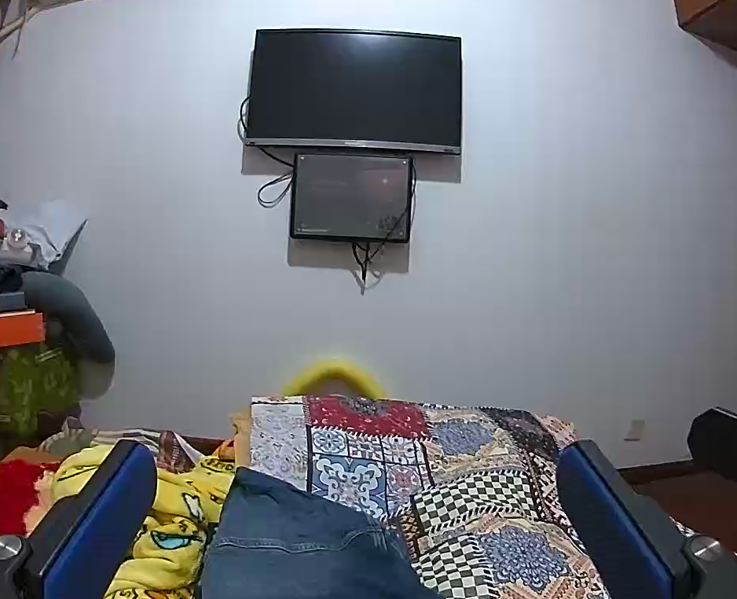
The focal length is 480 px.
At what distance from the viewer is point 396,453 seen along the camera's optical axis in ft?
2.776

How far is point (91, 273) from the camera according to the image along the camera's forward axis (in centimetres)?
163.0

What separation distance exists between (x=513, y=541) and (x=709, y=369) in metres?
1.811

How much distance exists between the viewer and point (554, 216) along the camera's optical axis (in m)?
1.667

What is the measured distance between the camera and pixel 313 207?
5.122 ft

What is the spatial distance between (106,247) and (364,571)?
1609 mm

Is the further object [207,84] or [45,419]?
[207,84]

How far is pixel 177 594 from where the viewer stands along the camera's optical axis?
465mm

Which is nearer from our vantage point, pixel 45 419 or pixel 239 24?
pixel 45 419

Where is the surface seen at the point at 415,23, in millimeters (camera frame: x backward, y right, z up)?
(-1575, 177, 1016)

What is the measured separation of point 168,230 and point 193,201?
5.54 inches

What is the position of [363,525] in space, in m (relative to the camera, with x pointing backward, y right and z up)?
(-0.535, -0.005, -0.270)

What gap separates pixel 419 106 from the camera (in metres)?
1.542

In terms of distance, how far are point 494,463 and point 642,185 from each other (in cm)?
143.7

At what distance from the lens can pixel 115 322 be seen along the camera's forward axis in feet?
5.424

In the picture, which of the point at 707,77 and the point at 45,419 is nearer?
the point at 45,419

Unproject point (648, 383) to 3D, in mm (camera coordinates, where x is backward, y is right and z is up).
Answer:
(-1756, 1171, -343)

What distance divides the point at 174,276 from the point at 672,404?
2100mm

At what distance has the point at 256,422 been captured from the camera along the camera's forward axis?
84.1 centimetres

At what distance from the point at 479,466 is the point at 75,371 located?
5.014 feet

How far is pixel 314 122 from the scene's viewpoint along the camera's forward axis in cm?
153.7
